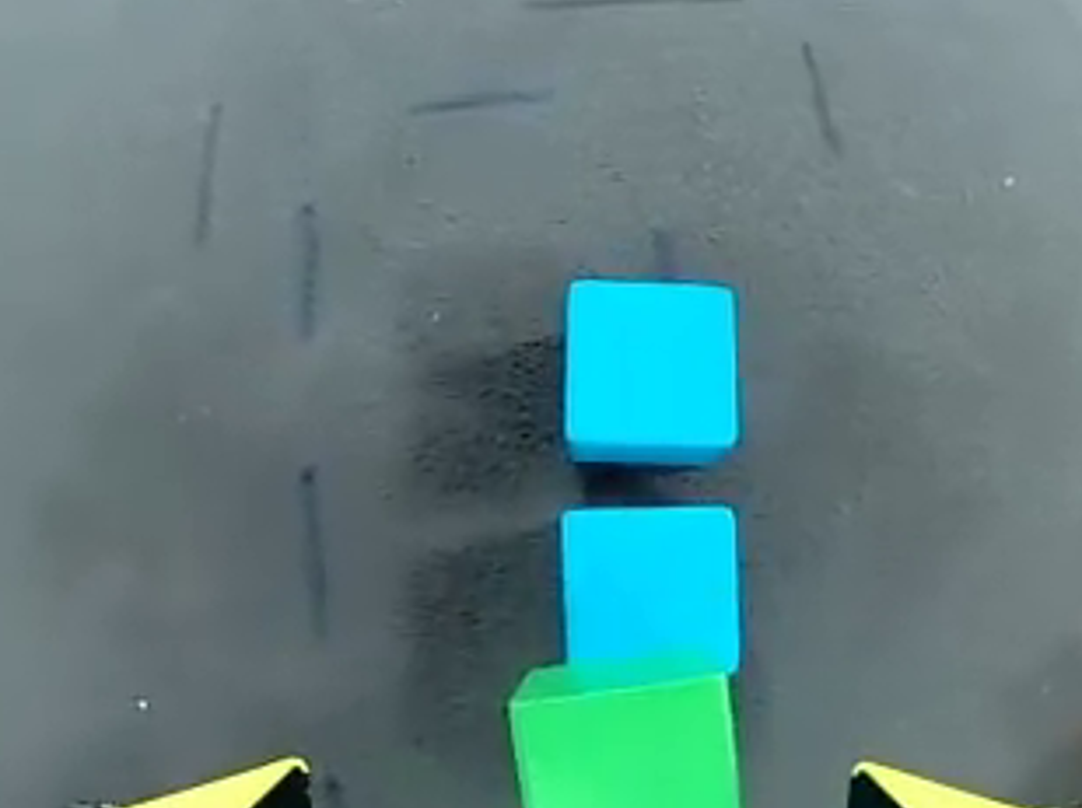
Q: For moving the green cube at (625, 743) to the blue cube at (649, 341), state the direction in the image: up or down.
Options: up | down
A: up
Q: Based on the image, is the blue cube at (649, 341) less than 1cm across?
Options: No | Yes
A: No
